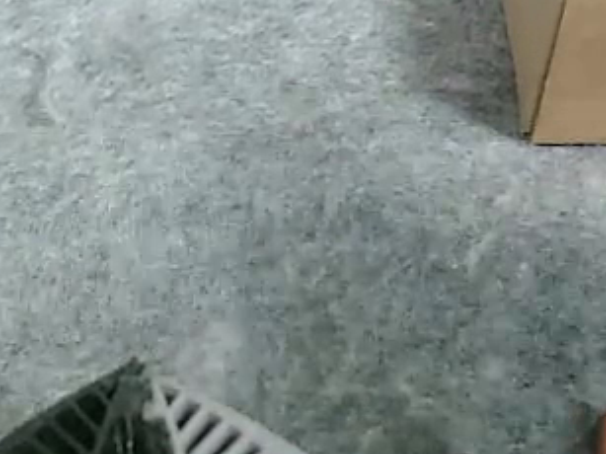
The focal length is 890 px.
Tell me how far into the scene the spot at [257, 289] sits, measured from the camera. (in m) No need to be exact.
0.23 m
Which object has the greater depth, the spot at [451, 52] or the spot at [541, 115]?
the spot at [451, 52]
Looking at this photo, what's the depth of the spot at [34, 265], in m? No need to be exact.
0.23 m
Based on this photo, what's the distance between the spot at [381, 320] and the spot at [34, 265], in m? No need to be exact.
0.09 m
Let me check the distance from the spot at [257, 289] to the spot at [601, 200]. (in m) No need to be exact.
0.09 m
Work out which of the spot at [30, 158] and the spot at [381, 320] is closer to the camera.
the spot at [381, 320]
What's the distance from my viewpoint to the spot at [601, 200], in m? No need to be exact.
0.24 m
